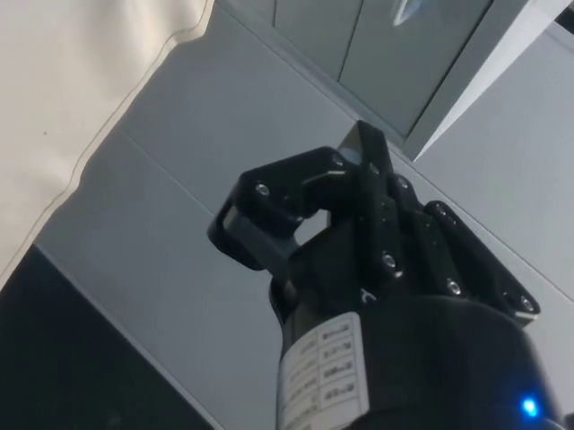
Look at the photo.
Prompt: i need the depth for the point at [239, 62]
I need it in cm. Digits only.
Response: 135.3

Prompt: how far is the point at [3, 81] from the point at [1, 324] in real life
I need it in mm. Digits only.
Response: 896

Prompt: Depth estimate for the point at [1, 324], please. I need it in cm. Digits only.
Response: 125.6

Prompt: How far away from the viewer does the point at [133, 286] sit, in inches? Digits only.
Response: 58.8

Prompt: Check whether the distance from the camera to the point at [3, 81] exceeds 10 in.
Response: yep

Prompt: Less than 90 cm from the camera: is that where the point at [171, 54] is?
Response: nope

